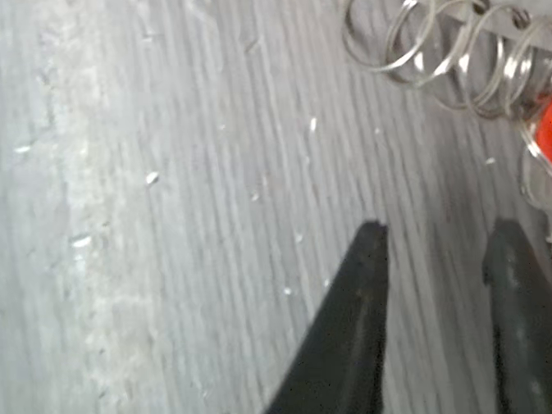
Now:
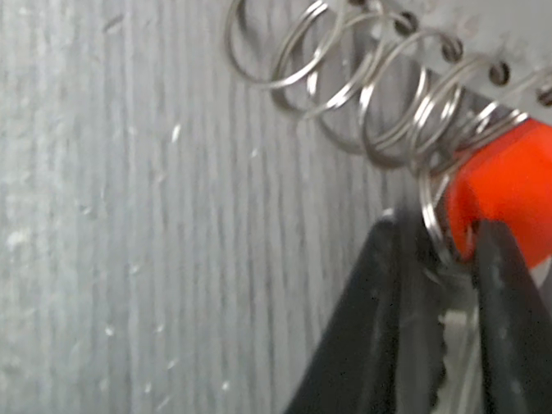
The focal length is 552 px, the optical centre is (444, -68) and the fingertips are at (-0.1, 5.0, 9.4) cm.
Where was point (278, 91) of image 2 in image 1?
[391, 72]
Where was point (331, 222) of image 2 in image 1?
[446, 175]
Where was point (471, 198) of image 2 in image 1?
out of view
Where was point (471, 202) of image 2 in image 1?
out of view
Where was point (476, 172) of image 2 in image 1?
out of view
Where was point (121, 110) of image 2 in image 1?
[268, 113]
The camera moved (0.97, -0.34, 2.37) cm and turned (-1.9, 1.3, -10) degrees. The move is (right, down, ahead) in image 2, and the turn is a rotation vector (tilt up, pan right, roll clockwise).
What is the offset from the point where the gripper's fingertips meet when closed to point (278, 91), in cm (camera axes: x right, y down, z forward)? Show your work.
In image 1: (391, 72)
Lens distortion: small
With the camera's turn undone = (391, 72) rotated by (1.9, -1.3, 10) degrees = (357, 41)
Disparity in x = 357 − 278 = 79 px
Pixels from centre = 357 − 444 = -87 px
Depth = (focal length × move right − pixels from centre × move ahead) ÷ disparity = (552 × 0.97 − (-87) × 2.37) ÷ 79 = (535.44 − (-206.19)) ÷ 79 = 741.63 ÷ 79 = 9.4 cm
Right of the camera ≈ -2.8 cm
Down from the camera ≈ 2.5 cm
From the fingertips = (right, down, depth) − fingertips = (-2.8, 2.5, 9.4) − (-0.1, 5.0, 9.4) = (-2.7, -2.5, 0.0) cm
Would the fingertips close on that exact spot? no
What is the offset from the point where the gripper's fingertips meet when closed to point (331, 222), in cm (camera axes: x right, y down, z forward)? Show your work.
In image 1: (446, 175)
Lens distortion: small
With the camera's turn undone = (446, 175) rotated by (1.9, -1.3, 10) degrees = (393, 149)
Disparity in y = 149 − 222 = -73 px
Pixels from centre = 149 − (-68) = 217 px
Depth = (focal length × move down − pixels from centre × move ahead) ÷ disparity = (552 × (-0.34) − 217 × 2.37) ÷ (-73) = (-187.68 − 514.29) ÷ (-73) = -701.97 ÷ (-73) = 9.6 cm
Right of the camera ≈ -2.0 cm
Down from the camera ≈ 4.7 cm
From the fingertips = (right, down, depth) − fingertips = (-2.0, 4.7, 9.6) − (-0.1, 5.0, 9.4) = (-1.9, -0.3, 0.2) cm
Would the fingertips close on that exact spot? yes
